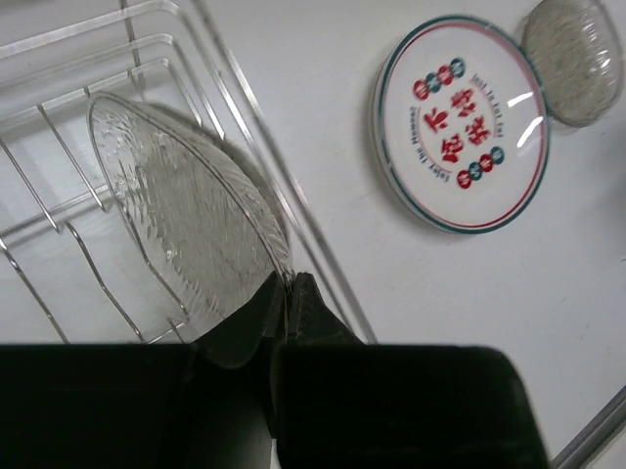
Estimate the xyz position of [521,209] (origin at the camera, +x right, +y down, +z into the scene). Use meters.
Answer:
(0.212, -0.028, 0.373)

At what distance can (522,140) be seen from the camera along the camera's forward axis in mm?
388

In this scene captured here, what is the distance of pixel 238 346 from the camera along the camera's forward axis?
0.077 meters

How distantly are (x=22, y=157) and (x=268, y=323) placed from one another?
26.3 centimetres

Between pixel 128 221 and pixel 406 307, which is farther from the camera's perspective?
pixel 406 307

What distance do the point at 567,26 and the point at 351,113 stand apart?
0.304m

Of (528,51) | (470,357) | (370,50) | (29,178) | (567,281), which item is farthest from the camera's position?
(567,281)

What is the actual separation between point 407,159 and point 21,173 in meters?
0.300

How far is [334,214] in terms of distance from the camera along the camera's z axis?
1.127ft

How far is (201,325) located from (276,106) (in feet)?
0.616

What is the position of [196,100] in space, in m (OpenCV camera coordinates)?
(-0.086, -0.109, 0.301)

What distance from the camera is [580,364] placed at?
456 millimetres

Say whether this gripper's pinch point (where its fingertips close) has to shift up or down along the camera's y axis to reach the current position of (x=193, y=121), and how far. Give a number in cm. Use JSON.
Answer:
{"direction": "up", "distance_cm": 10.9}

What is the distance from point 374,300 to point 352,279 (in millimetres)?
30

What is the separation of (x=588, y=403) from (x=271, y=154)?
1.579ft

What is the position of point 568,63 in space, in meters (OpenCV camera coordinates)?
(0.303, -0.202, 0.438)

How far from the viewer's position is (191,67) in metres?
0.299

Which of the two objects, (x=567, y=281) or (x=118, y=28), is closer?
(x=118, y=28)

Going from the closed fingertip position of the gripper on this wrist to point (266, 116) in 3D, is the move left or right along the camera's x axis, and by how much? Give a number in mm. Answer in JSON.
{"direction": "left", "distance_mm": 27}

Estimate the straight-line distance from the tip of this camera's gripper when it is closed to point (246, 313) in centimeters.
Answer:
5.1

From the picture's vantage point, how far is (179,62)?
0.296 meters

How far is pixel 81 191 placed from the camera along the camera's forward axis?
0.898 ft

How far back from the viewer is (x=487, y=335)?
40.7 cm

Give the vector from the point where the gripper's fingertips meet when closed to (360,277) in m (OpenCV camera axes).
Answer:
(0.056, 0.020, 0.204)

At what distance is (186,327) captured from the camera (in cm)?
30.0

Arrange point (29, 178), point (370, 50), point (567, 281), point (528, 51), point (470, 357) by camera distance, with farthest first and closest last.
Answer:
point (567, 281)
point (528, 51)
point (370, 50)
point (29, 178)
point (470, 357)
